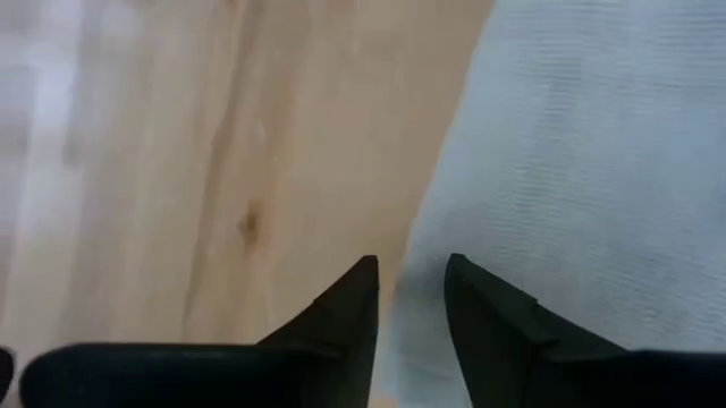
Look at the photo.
The nearer to the camera, of the surface at 515,164 and the surface at 158,39, is the surface at 515,164.
Looking through the camera, the surface at 566,252 is about 131 millimeters away.
The depth of the surface at 513,343 is 61 millimeters.
The real-world distance between the surface at 53,134 and the surface at 399,277 is approximately 219 millimeters.
Measured in 3D, the distance from the surface at 158,39 to the surface at 513,343 is 221 millimeters.
The surface at 326,244 has a depth from the camera of 165 millimeters.
Checking the surface at 53,134 against the surface at 399,277, the one with less depth is the surface at 399,277.
